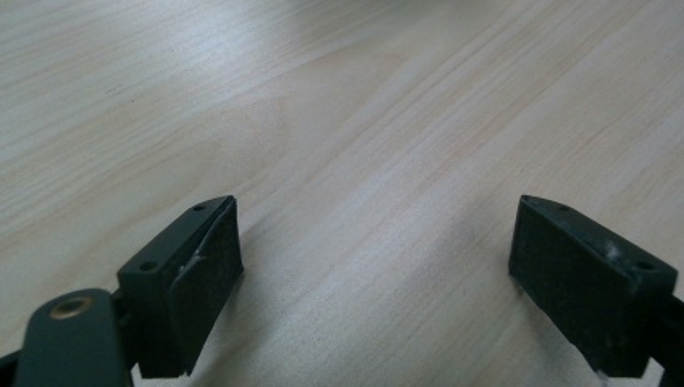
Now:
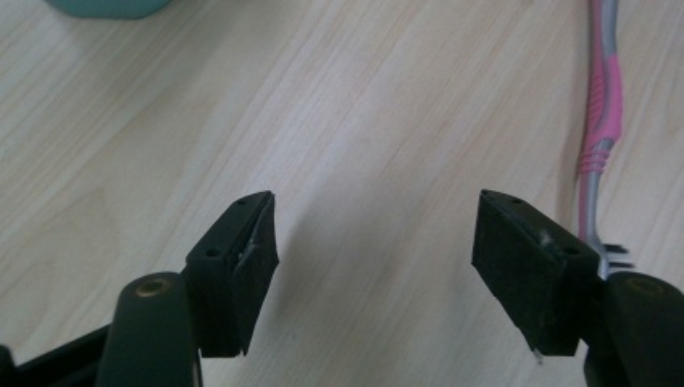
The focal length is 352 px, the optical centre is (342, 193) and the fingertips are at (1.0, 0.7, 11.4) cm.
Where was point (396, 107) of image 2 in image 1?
[594, 97]
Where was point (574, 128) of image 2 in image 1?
out of view
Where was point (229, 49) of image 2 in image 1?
[428, 24]
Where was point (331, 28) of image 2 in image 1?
[527, 27]
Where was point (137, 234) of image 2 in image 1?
[307, 142]
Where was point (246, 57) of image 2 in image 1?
[442, 32]
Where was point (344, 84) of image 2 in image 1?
[538, 69]
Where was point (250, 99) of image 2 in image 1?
[443, 61]
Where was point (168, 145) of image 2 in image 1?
[357, 79]
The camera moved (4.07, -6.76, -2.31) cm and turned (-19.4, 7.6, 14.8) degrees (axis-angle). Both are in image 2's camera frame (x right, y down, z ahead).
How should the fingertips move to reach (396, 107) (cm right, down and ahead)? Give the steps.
Same point in image 1: (594, 97)
Lens distortion: small
Corrected for the turn = (594, 97) rotated by (19.4, -7.6, -14.8) degrees = (519, -101)
Parallax in y = -101 - 107 = -208 px
Pixels from centre = -101 - 193 = -294 px
Depth = (focal length * move down - pixels from centre * move ahead) / parallax = (352 * (-6.76) - (-294) * (-2.31)) / (-208) = (-2379.52 - 679.14) / (-208) = -3058.66 / (-208) = 14.7 cm
Right of the camera = (x - centre x) * depth / focal length = (396 - 342) * 14.7 / 352 = 2.3 cm
Down from the camera = (y - centre y) * depth / focal length = (107 - 193) * 14.7 / 352 = -3.6 cm
Offset = (right, down, depth) - fingertips = (2.3, -3.6, 14.7) - (1.0, 0.7, 11.4) = (1.3, -4.3, 3.3) cm
Between the fingers? no
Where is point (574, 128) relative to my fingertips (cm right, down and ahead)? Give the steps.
Same point in image 1: out of view, so can't triangulate
Depth: about 14.8 cm
Right of the camera: about 9.9 cm
Down from the camera: about -2.8 cm
Offset = (right, down, depth) - fingertips = (9.9, -2.8, 14.8) - (1.0, 0.7, 11.4) = (8.9, -3.5, 3.4) cm
Between the fingers? no
